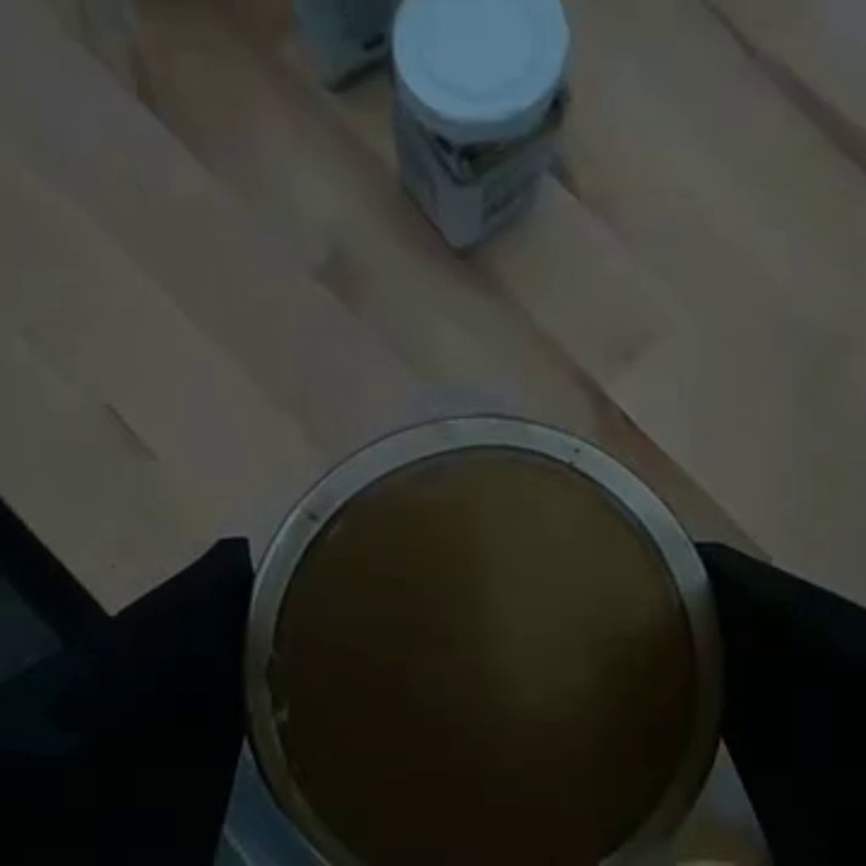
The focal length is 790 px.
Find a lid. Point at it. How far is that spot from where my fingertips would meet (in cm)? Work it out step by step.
Where the fingertips would meet: pixel (488, 570), depth ≈ 10.9 cm
Lid: pixel (479, 49), depth ≈ 19.7 cm
Forward = object depth − fingertip depth = 19.7 − 10.9 = 8.8 cm
Right of the fingertips ≈ 0.7 cm
Down from the fingertips ≈ -11.7 cm
Distance = √(forward² + right² + down²) = √(8.8² + 0.7² + (-11.7)²) = 14.7 cm
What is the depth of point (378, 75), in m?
0.31
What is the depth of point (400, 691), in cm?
9.1
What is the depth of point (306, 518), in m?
0.09
